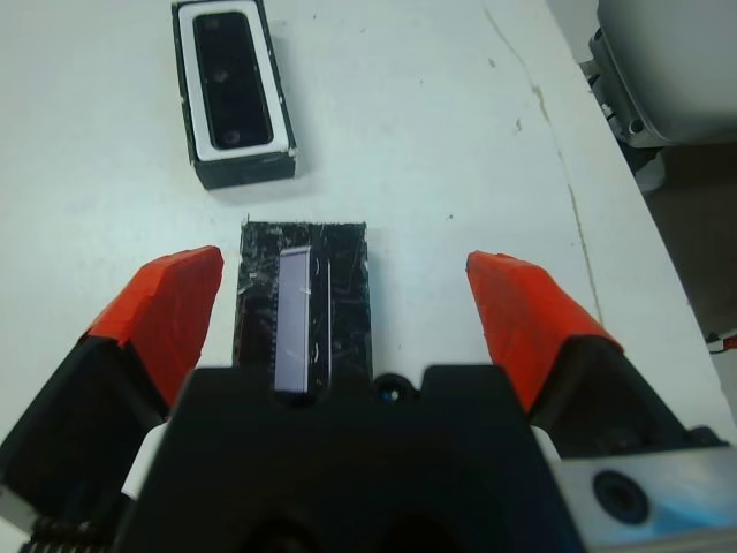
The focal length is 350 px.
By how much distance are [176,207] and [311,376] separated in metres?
0.117

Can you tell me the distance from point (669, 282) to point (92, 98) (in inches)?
13.28

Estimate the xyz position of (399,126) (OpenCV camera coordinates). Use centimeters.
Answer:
(3.1, -9.6, 20.2)

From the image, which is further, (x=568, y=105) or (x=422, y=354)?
(x=568, y=105)

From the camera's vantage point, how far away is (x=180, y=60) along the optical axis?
178 millimetres

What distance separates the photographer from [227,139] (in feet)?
0.542

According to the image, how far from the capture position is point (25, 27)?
21.2cm

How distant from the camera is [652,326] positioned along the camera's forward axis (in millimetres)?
175

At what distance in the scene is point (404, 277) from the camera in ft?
0.577

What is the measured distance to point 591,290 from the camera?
0.587 feet

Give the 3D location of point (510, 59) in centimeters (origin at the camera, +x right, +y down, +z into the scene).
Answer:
(10.5, -14.8, 22.1)

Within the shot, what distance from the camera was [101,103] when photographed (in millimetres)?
197

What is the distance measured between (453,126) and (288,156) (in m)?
0.103

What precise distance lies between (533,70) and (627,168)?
0.084 m

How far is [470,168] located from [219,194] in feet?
0.457

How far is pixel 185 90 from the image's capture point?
0.566 ft

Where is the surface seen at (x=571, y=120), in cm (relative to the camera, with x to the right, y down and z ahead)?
(13.7, -10.3, 20.9)

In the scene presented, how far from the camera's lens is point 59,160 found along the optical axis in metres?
0.186

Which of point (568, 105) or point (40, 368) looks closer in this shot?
point (40, 368)

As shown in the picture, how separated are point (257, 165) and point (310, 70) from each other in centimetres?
8.5
